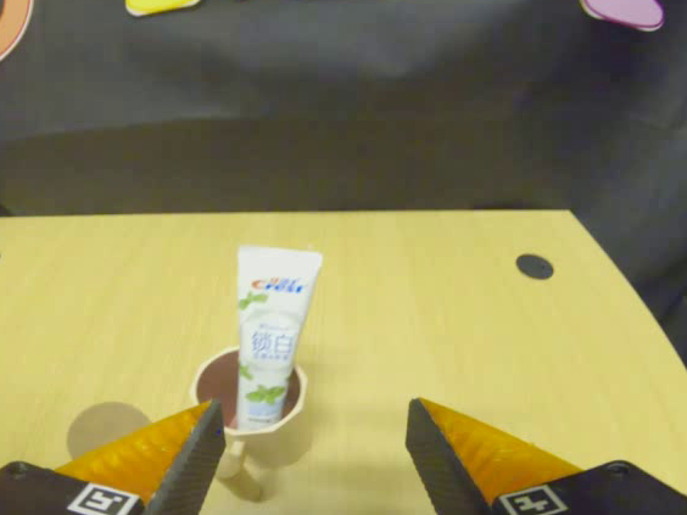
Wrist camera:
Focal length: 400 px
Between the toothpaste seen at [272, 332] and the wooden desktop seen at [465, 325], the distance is 9.5 inches.
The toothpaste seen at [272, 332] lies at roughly 8.1 inches from the camera.
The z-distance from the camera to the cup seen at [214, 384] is 9.6 inches.
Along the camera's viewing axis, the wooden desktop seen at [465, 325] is 15.0 inches out.
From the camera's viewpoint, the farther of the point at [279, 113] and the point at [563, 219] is the point at [563, 219].
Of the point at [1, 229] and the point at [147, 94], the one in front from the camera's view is the point at [147, 94].
